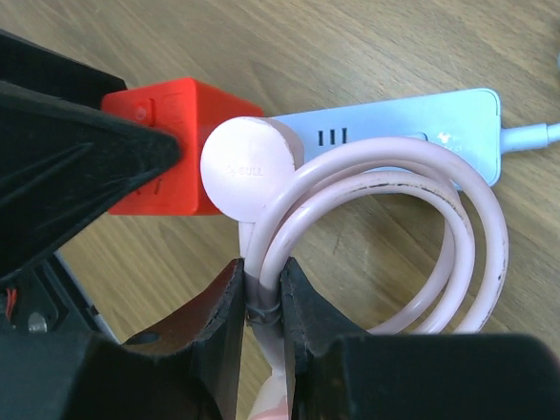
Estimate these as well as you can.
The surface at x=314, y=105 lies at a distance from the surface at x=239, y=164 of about 114mm.
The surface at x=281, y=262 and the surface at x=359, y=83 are 132mm apart.
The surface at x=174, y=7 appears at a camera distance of 275mm.
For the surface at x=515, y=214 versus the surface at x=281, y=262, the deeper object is the surface at x=515, y=214.
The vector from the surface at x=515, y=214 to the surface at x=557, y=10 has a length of 91mm.
